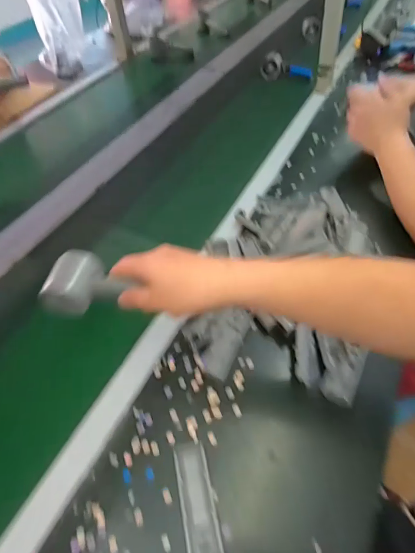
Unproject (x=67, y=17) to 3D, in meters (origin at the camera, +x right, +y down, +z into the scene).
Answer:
(-0.516, -0.957, 1.266)

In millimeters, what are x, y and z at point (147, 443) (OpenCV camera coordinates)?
(-72, 201, 412)

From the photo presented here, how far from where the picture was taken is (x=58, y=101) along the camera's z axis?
119.0 cm

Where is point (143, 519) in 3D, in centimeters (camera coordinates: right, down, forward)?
(-6.8, 25.9, 36.5)

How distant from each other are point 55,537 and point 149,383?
0.600 feet

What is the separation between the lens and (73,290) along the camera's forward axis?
1.264 ft

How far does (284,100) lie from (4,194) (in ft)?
2.84

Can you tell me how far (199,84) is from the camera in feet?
3.60

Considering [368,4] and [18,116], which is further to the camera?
[368,4]

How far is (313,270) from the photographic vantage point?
309mm

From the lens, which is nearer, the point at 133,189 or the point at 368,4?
the point at 133,189

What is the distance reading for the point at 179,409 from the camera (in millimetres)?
435

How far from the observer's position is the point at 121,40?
1.24 meters

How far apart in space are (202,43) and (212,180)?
3.459ft

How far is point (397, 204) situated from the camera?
1.957 ft

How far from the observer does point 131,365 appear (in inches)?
18.51

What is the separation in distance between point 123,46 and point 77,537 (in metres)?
1.44

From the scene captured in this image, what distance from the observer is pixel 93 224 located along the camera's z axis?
0.72 meters

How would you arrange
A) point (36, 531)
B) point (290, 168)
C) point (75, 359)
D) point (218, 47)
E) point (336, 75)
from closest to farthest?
point (36, 531), point (75, 359), point (290, 168), point (336, 75), point (218, 47)

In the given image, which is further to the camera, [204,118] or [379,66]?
[379,66]

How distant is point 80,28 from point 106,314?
4.173ft

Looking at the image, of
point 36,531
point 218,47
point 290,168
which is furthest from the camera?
point 218,47

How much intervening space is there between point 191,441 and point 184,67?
1.34 metres
